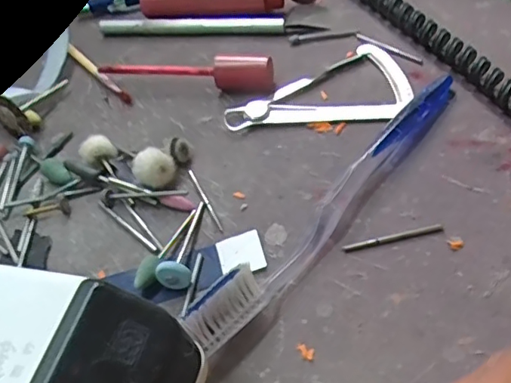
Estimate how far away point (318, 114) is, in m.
0.290
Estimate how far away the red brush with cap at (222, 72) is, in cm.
29.6
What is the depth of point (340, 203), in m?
0.231
